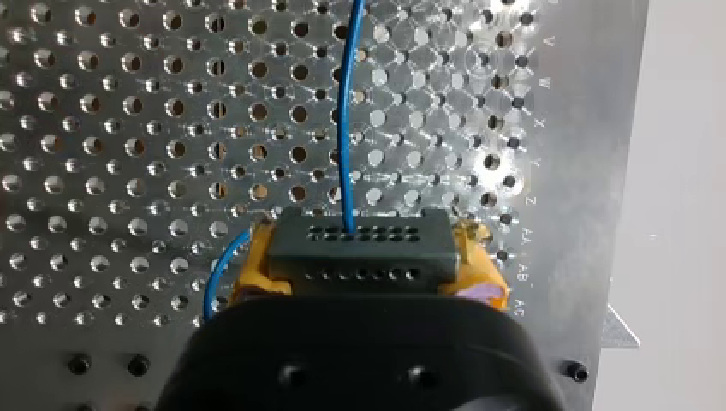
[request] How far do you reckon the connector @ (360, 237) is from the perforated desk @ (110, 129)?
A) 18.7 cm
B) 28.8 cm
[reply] A
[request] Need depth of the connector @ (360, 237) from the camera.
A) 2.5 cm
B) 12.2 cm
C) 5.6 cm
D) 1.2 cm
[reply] B
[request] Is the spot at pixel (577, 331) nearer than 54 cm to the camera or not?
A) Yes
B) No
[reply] A
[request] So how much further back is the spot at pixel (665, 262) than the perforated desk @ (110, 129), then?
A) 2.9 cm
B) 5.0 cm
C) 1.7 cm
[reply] B
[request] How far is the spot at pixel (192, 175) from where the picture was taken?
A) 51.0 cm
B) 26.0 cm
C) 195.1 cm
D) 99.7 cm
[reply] B
